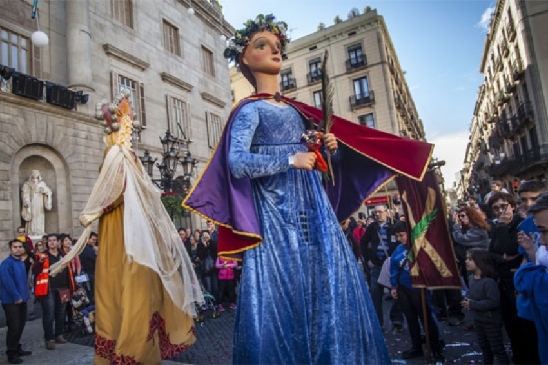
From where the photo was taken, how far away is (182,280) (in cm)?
363

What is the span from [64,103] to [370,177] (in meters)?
11.4

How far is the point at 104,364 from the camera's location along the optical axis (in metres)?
3.17

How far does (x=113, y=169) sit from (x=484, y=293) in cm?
396

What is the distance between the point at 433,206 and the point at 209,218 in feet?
7.69

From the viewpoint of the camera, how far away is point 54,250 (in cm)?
618

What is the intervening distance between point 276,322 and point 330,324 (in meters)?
0.27

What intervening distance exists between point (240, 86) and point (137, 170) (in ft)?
108

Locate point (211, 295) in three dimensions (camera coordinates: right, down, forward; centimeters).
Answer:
(-135, 243, 756)

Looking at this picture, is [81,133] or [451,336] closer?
[451,336]

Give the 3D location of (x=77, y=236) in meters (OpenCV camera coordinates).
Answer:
(-6.22, 1.70, 11.09)

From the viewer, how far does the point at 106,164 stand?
3.61 meters

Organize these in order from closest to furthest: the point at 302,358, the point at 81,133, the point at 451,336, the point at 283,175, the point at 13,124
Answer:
the point at 302,358 → the point at 283,175 → the point at 451,336 → the point at 13,124 → the point at 81,133

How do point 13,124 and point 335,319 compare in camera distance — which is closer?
point 335,319

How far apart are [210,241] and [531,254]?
6.53 metres

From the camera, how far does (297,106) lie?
2.37 meters

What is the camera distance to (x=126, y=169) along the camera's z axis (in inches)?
145

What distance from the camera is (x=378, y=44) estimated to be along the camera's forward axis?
92.3 ft

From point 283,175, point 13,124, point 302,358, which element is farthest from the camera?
point 13,124

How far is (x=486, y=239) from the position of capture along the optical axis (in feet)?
16.8

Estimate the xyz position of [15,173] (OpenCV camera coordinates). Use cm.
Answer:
(-720, -26, 977)

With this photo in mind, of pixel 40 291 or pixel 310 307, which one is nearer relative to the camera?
pixel 310 307

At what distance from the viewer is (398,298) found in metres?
4.32
